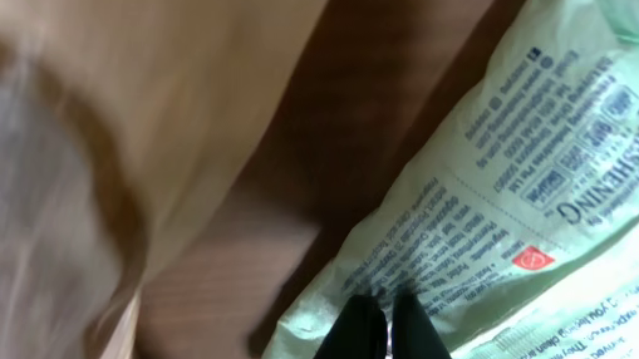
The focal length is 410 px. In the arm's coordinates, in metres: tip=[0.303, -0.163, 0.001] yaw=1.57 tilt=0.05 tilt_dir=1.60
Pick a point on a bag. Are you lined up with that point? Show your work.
Bag: pixel (570, 227)
Spot straight below the gripper: (369, 316)
Gap right in the picture ≈ 0.040 m
Gap up in the picture ≈ 0.027 m
Picture right, in the arm's axes = (cos(yaw), sin(yaw)) = (cos(1.57), sin(1.57)) = (0.001, 1.000)
Picture up, in the arm's axes = (-sin(yaw), cos(yaw)) = (-1.000, 0.001)
Move = gap right × picture right + gap up × picture up = 0.040 × (0.001, 1.000) + 0.027 × (-1.000, 0.001) = (-0.027, 0.040) m
Goal = tip + move = (0.303, -0.163) + (-0.027, 0.040) = (0.276, -0.123) m
Length of the move = √((-0.027)² + 0.040²) = 0.048 m
Lined up (within 0.02 m)? 0.048 ≥ 0.02, so no
